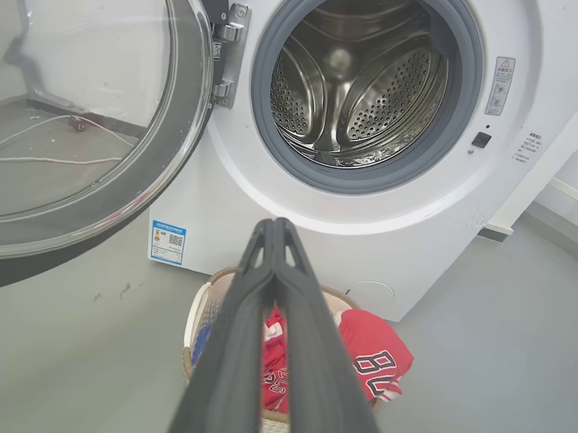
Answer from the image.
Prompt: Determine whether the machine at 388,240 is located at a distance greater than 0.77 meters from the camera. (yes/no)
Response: No.

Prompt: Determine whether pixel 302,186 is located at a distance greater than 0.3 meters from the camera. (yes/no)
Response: Yes.

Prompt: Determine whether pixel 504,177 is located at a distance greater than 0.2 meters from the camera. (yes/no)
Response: Yes.

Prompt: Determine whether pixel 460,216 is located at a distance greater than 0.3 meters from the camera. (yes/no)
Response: Yes.

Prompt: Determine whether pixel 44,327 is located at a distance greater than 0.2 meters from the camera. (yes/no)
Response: Yes.

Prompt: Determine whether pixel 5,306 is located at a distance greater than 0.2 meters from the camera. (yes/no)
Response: Yes.

